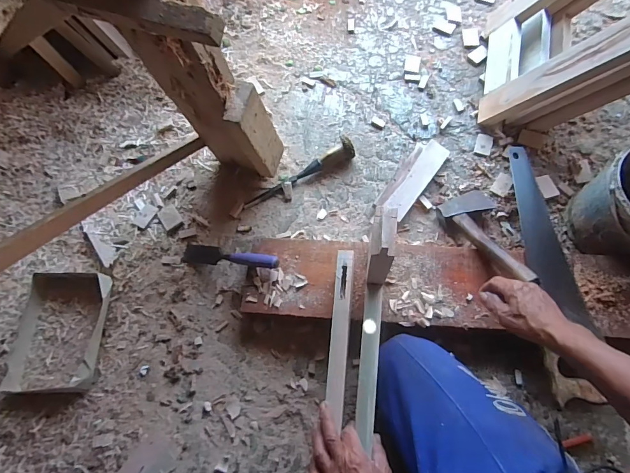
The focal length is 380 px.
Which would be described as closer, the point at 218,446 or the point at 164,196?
the point at 218,446

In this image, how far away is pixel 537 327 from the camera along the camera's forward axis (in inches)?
18.79

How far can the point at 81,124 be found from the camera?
0.980 metres

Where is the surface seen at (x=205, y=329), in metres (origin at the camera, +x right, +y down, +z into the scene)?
(-0.217, 0.188, 0.791)

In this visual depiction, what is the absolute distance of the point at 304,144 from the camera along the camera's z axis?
91.1 cm

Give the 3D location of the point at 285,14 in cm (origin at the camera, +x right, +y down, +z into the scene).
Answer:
(-7.7, -60.0, 104.0)

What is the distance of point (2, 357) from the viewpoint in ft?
2.487

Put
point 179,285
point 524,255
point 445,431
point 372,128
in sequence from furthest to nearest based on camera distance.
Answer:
point 372,128, point 179,285, point 524,255, point 445,431

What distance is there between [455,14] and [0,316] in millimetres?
1243

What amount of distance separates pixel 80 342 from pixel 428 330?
0.681 metres

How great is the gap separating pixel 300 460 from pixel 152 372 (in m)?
0.331

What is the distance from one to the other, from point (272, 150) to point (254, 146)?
0.092m

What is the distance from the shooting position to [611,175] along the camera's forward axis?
0.622 metres

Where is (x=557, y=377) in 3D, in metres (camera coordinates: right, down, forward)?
(0.408, 0.237, 0.606)

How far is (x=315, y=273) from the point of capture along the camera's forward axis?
29.26 inches

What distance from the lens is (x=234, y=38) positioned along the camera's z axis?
3.357 ft

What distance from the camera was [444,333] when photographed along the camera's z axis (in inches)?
29.21

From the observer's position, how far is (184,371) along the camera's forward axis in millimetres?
769

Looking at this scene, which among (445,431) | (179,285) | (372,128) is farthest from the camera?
(372,128)

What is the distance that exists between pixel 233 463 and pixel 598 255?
789 millimetres

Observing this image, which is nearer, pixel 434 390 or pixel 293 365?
pixel 434 390

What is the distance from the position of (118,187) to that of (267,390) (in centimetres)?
45.2

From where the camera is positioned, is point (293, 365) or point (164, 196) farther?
point (164, 196)
